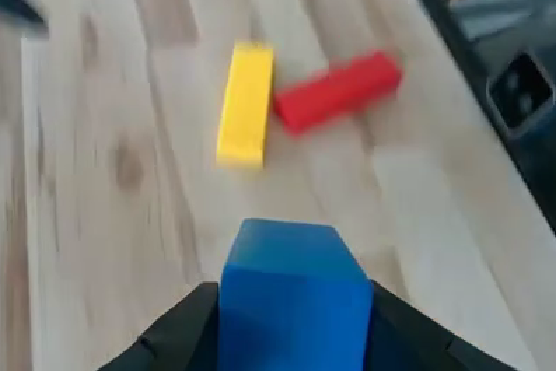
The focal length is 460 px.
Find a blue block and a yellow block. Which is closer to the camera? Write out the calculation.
Blue block: pixel (297, 291), depth ≈ 8.8 cm
Yellow block: pixel (249, 80), depth ≈ 31.0 cm
Compare the depths: 8.8 < 31.0
Closer to the camera: blue block
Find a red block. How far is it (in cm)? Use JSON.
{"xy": [334, 94], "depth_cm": 30.7}
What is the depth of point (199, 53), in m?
0.341
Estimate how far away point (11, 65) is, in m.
0.333
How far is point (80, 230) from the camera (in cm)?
27.6
